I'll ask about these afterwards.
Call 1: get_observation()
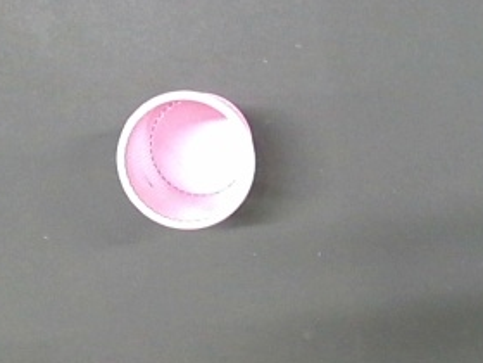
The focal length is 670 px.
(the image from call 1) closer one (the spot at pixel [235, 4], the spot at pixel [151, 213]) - the spot at pixel [151, 213]
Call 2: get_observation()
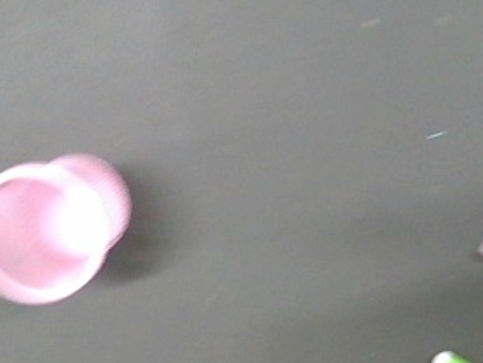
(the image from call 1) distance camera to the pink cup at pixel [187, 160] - 0.533 metres
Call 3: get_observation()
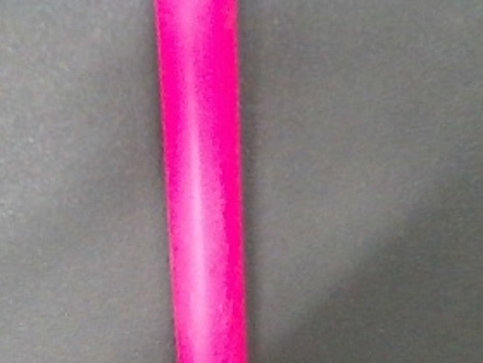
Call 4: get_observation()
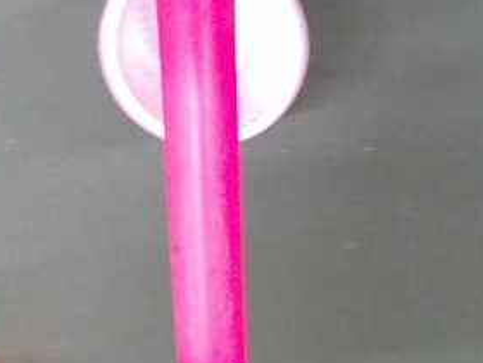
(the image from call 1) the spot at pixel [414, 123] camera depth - 0.528 metres
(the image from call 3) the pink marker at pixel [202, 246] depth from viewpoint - 0.136 metres
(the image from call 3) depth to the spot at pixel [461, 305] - 0.157 metres
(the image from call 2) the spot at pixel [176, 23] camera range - 0.516 metres
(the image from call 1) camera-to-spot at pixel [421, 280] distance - 0.547 metres
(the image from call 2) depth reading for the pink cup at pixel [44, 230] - 0.532 metres
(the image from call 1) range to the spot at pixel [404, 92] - 0.525 metres
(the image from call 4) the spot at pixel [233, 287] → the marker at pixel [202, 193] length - 0.021 metres
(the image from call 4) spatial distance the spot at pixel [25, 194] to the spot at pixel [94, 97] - 0.083 metres
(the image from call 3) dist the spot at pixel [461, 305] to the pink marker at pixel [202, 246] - 0.067 metres
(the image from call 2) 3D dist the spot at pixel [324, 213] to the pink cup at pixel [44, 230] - 0.223 metres
